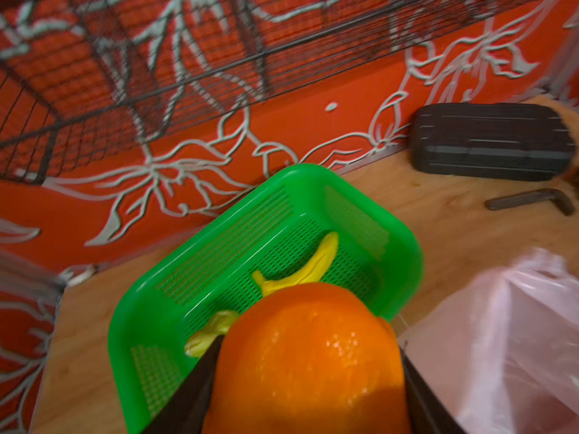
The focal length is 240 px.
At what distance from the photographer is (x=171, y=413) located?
0.207 ft

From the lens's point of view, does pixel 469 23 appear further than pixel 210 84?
Yes

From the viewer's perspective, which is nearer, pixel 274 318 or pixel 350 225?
pixel 274 318

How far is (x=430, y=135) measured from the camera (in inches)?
17.14

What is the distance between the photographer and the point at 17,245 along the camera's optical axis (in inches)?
17.26

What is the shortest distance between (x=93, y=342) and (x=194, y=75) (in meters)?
0.434

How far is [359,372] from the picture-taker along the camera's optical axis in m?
0.069

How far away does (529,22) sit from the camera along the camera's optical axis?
1.415 ft

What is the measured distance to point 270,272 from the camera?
424mm

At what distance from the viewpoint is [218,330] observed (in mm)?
329

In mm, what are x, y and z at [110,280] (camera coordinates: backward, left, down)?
(-490, 341, 113)

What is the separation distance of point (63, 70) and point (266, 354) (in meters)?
0.379

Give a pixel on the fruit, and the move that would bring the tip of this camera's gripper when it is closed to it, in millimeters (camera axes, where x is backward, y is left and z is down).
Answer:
(307, 361), offset (26, -1, -10)

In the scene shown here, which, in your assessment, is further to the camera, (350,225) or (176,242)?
(176,242)

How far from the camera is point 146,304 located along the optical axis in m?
0.362

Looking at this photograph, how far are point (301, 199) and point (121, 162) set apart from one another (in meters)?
0.294

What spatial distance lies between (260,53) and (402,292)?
343mm

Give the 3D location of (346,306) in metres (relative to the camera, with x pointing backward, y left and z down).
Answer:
(-0.078, -0.019, 0.027)
